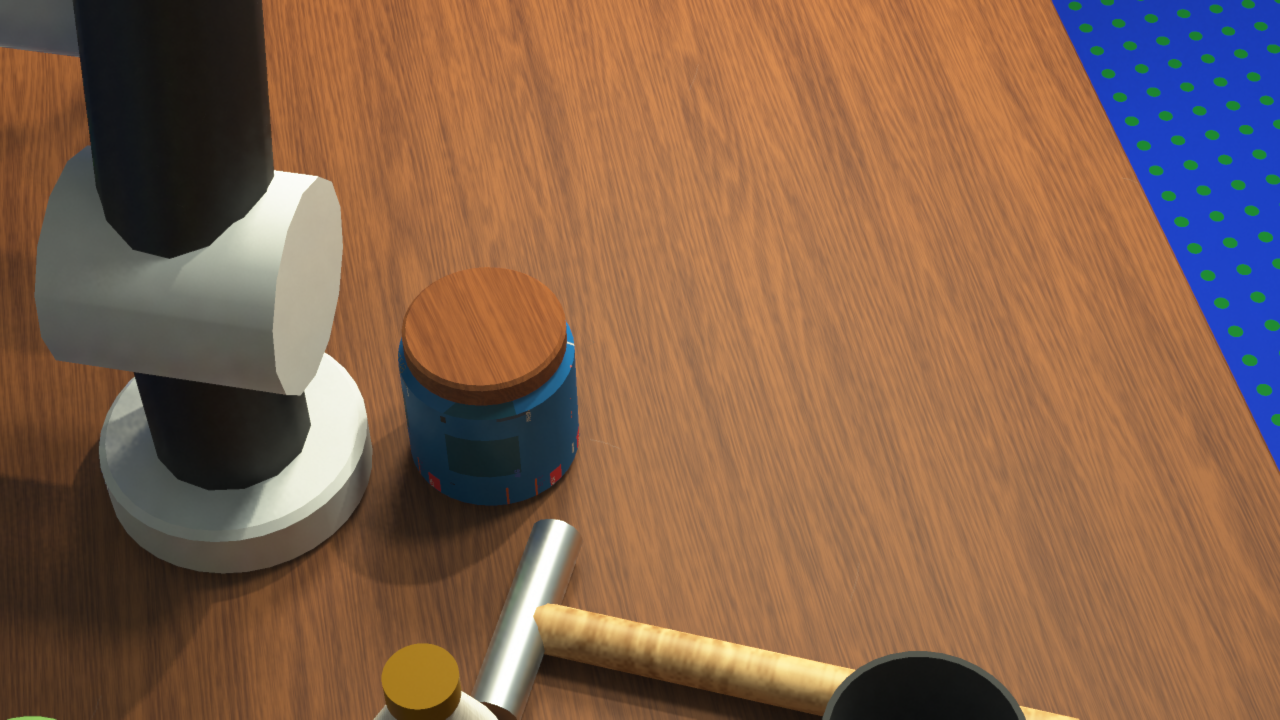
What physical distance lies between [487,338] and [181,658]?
0.218m

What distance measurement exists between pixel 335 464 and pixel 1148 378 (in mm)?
437

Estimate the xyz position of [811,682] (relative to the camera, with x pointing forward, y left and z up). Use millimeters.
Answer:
(1074, -81, -153)

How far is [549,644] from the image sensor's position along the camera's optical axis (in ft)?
3.601

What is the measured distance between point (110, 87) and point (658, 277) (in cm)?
38.9

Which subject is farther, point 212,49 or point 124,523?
point 124,523

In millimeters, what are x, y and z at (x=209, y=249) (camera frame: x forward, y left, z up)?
(1020, 194, 50)

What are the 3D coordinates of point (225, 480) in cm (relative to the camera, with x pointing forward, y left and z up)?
(113.3, 20.7, -6.0)

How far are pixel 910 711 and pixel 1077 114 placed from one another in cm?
48.3

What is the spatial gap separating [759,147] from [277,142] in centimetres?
28.7

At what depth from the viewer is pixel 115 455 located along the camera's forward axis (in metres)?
1.154

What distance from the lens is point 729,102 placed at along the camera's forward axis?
136.7 cm

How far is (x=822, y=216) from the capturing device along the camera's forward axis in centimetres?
130.5

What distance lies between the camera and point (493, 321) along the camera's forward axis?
1.128 m

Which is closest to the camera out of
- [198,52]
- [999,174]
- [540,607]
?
[198,52]

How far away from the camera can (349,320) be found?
49.53 inches

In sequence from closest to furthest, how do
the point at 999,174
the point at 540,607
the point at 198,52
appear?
the point at 198,52
the point at 540,607
the point at 999,174

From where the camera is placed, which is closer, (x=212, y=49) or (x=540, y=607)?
(x=212, y=49)

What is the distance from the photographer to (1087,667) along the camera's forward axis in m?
1.106

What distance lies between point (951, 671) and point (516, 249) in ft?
1.372

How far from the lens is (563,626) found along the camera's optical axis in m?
1.096

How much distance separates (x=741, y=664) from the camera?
1080mm
